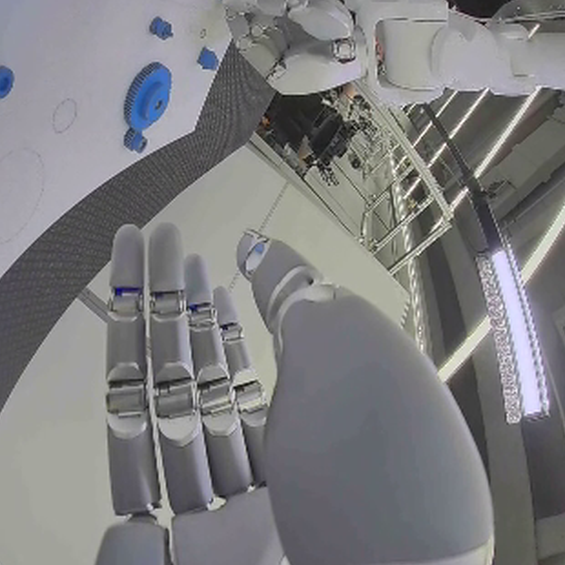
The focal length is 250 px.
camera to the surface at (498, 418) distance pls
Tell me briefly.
Along the camera's viewing axis, the surface at (498, 418) is 148.8 centimeters out.
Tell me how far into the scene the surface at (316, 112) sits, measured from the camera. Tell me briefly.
The camera is separated from the surface at (316, 112) by 180.3 centimeters.
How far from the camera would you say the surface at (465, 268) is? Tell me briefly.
The estimated depth of the surface at (465, 268) from the camera is 232.6 centimeters.
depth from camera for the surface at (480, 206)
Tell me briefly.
The camera is separated from the surface at (480, 206) by 58.4 centimeters.
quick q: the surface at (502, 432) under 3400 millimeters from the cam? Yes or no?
yes
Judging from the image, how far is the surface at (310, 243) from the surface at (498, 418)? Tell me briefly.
Between the surface at (310, 243) and the surface at (498, 418), the distance is 202.5 centimeters.
